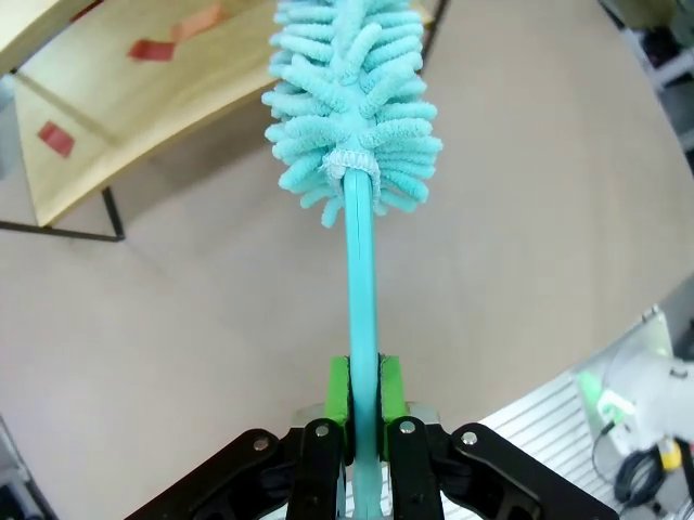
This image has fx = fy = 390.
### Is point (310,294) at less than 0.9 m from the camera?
Yep

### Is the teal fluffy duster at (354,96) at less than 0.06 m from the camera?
Nope

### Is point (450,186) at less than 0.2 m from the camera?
Nope

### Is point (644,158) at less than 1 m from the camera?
Yep

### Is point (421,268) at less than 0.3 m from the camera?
Nope

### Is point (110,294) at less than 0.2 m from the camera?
Nope

